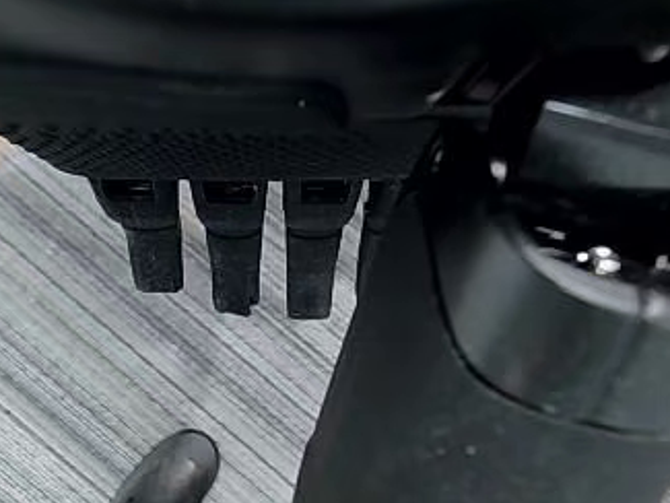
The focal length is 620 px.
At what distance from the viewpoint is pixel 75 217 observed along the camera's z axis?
0.591 m

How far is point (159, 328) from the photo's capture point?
1.897 ft

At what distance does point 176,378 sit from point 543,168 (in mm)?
552

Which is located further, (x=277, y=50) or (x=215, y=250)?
(x=215, y=250)

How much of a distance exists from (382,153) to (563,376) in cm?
3.9

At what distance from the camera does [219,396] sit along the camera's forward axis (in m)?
0.571

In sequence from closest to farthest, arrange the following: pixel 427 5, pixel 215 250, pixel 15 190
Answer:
pixel 427 5 → pixel 215 250 → pixel 15 190

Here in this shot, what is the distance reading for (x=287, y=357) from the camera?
0.590m

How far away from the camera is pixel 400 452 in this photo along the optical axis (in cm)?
6.3

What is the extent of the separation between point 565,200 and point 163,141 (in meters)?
0.051

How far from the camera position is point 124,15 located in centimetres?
4.9

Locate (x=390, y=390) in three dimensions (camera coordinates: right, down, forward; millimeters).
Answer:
(6, 14, 63)

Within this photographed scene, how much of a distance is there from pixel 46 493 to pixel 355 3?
0.593 metres

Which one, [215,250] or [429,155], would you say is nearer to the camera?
[429,155]

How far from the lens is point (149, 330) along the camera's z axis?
1.890 feet

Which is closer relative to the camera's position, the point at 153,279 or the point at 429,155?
the point at 429,155

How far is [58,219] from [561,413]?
0.606m

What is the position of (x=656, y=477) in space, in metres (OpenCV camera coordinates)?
(0.030, 0.021, 0.060)

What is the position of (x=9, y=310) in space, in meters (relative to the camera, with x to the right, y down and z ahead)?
(-0.305, 0.055, 0.561)

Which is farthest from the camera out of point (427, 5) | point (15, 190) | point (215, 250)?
point (15, 190)

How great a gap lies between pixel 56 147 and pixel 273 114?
37 millimetres

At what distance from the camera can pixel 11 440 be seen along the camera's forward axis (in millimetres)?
534

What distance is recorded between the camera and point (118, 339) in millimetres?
569
